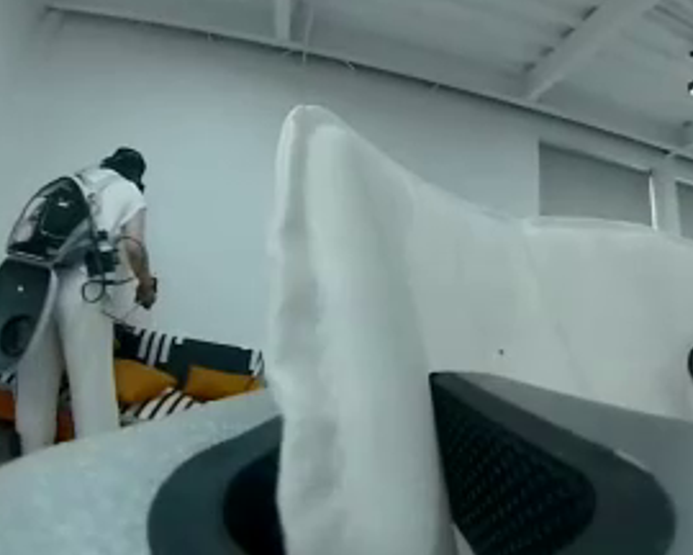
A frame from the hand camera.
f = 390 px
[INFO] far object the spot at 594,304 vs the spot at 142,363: the spot at 142,363
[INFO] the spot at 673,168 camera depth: 306 cm
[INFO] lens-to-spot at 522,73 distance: 253 cm
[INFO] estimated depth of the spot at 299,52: 253 cm
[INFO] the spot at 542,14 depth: 186 cm
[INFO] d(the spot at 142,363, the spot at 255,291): 79 cm
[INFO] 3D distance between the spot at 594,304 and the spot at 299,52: 292 cm
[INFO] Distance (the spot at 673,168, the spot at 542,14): 252 cm
